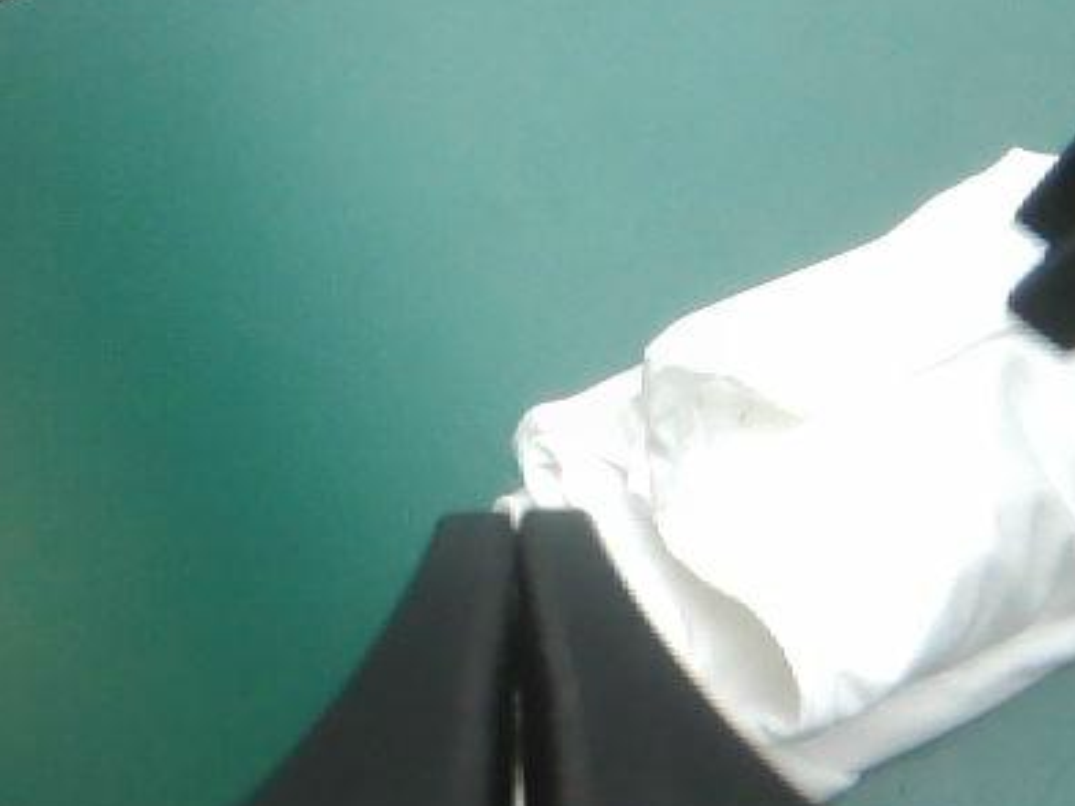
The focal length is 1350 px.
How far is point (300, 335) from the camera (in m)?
0.511
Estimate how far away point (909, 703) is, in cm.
40.9
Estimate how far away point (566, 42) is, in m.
0.550
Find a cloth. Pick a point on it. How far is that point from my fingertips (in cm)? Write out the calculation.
Where the fingertips would meet: pixel (525, 606), depth ≈ 12.0 cm
Cloth: pixel (876, 508), depth ≈ 39.7 cm
Ahead = object depth - fingertip depth = 39.7 - 12.0 = 27.7 cm
Right of the fingertips ≈ 10.6 cm
Down from the fingertips ≈ 4.4 cm
Total distance = √(ahead² + right² + down²) = √(27.7² + 10.6² + 4.4²) = 30.0 cm
